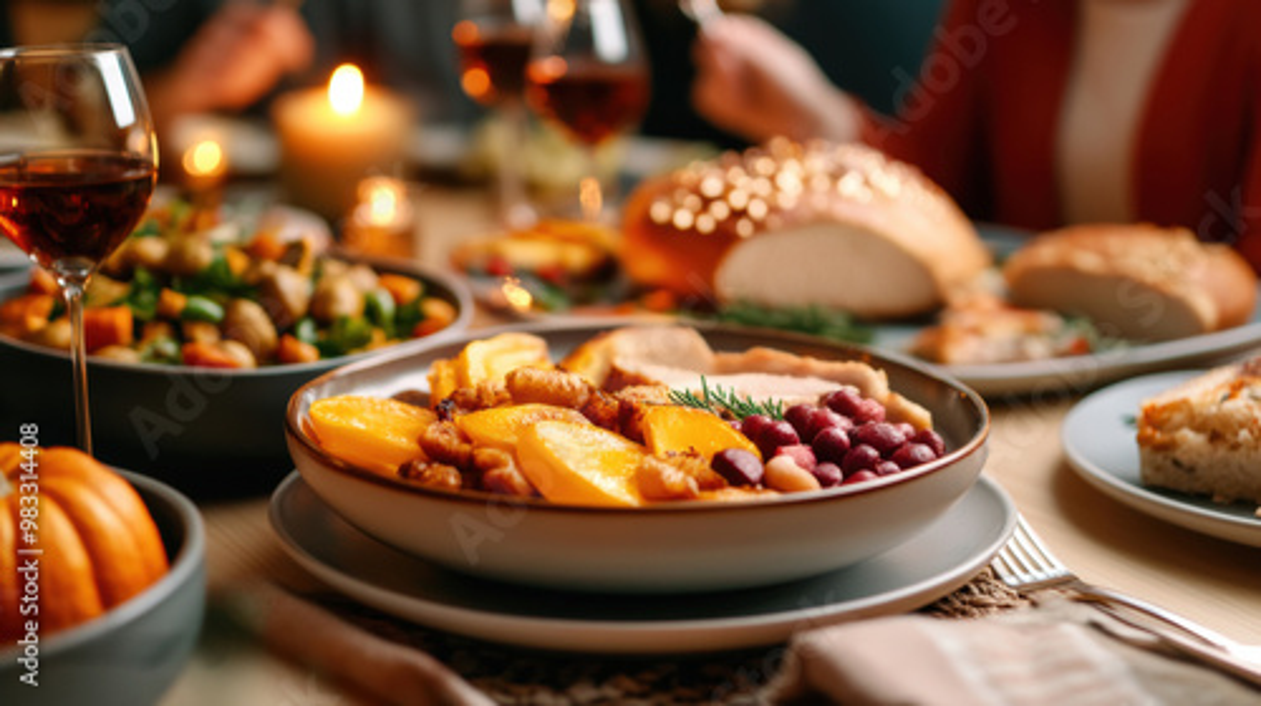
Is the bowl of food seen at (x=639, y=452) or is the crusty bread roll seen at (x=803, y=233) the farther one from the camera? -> the crusty bread roll
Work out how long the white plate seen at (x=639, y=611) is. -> 8.7 inches
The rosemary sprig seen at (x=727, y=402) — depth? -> 27.3 inches
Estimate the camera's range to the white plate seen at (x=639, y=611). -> 24.3 inches
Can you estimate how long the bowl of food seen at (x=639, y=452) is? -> 9.0 inches
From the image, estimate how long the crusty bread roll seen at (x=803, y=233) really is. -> 8.7 inches
